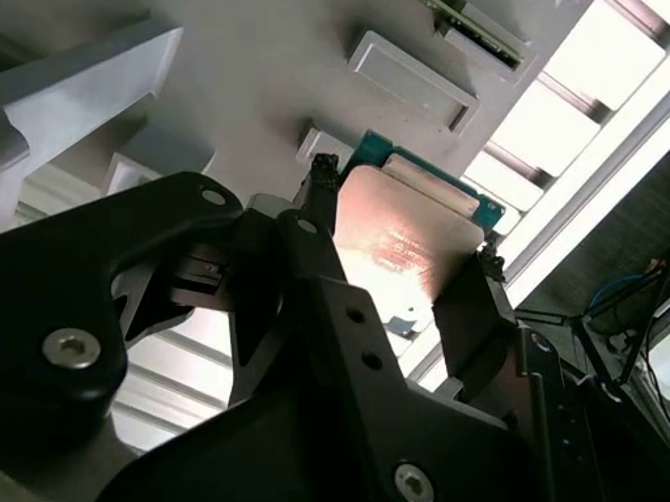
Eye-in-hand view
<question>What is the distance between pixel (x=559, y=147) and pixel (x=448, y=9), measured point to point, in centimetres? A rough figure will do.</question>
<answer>9 centimetres.</answer>
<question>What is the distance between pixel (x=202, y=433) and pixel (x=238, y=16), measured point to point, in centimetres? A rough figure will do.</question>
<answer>20 centimetres.</answer>
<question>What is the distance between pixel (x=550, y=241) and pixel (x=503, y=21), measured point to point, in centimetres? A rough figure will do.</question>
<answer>12 centimetres.</answer>
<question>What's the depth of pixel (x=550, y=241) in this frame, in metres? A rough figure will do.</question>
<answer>0.28 metres.</answer>
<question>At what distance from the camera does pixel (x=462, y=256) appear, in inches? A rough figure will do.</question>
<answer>6 inches.</answer>
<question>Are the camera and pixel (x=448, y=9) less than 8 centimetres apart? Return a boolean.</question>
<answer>False</answer>
